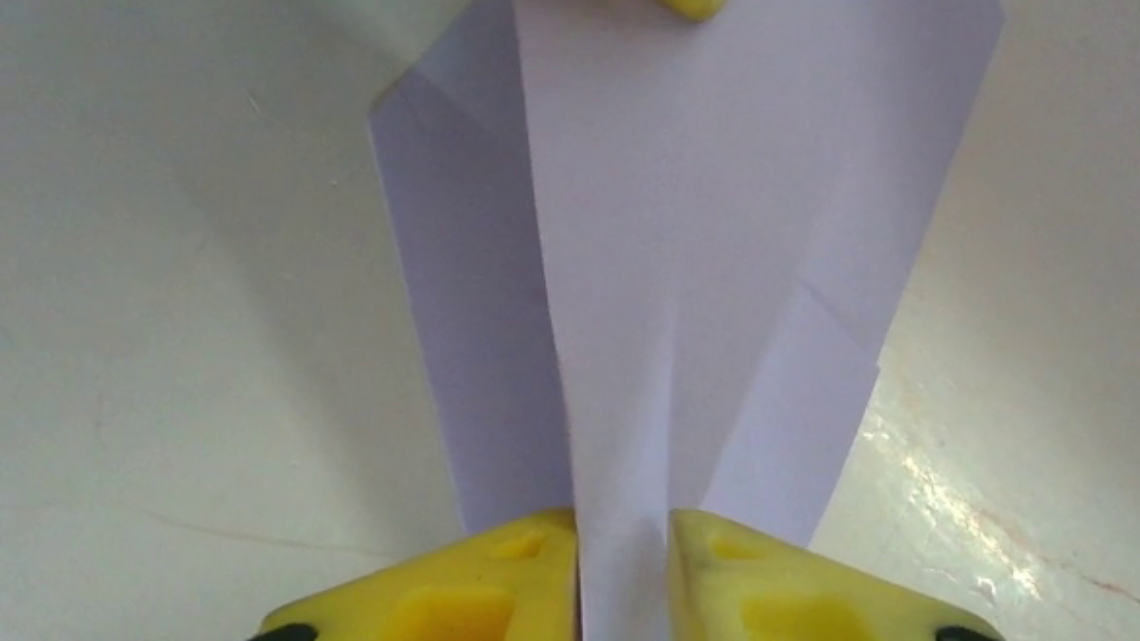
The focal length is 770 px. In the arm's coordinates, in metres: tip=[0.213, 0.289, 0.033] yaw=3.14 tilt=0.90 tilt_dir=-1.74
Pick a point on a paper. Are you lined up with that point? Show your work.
Paper: pixel (694, 404)
Going straight down, the gripper lands at: (630, 546)
Error right in the image ~ 0.014 m
Error up in the image ~ 0.023 m
Image right, in the arm's axes = (cos(yaw), sin(yaw)) = (cos(3.14), sin(3.14)) = (-1.000, 0.002)
Image up, in the arm's axes = (-sin(yaw), cos(yaw)) = (-0.002, -1.000)
Move = error right * image right + error up * image up = 0.014 * (-1.000, 0.002) + 0.023 * (-0.002, -1.000) = (-0.014, -0.023) m
Goal = tip + move = (0.213, 0.289) + (-0.014, -0.023) = (0.199, 0.266) m
Distance to move = sqrt((-0.014)**2 + (-0.023)**2) = 0.027 m
Lined up (within 0.02 m)? 0.027 >= 0.02, so no
